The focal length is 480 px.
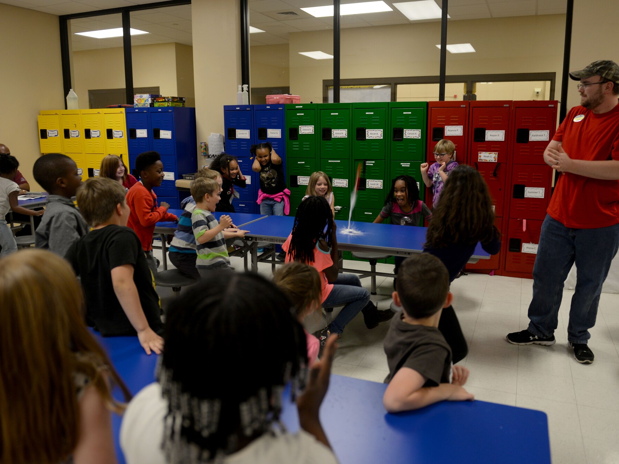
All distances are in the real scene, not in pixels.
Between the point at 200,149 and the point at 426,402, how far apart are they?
587 centimetres

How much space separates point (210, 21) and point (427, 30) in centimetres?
357

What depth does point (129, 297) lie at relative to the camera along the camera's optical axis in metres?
1.82

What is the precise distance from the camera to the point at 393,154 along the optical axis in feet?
17.4

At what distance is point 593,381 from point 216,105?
5.32 meters

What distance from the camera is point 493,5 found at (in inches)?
259

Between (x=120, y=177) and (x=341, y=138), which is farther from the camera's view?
(x=341, y=138)

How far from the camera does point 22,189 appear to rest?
585 cm

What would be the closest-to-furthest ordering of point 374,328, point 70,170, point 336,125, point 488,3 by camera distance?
point 70,170 < point 374,328 < point 336,125 < point 488,3

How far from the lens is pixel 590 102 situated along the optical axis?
9.23 feet

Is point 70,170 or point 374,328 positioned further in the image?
point 374,328

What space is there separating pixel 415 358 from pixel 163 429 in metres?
0.88

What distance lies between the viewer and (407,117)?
17.0 feet

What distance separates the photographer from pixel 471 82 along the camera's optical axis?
7.61 m

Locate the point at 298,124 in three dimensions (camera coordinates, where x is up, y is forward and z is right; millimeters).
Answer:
(1266, 5679, -130)

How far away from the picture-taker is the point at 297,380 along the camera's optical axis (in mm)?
740

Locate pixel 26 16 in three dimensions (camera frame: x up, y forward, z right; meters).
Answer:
(3.16, 7.02, -4.15)

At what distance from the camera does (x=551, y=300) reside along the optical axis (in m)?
3.20

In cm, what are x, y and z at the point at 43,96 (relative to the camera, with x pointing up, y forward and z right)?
(208, 735, -409)

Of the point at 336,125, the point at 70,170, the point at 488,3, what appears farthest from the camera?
the point at 488,3

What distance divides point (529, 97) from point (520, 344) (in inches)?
200

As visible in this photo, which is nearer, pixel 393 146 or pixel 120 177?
pixel 120 177

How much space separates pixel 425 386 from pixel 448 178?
53.4 inches
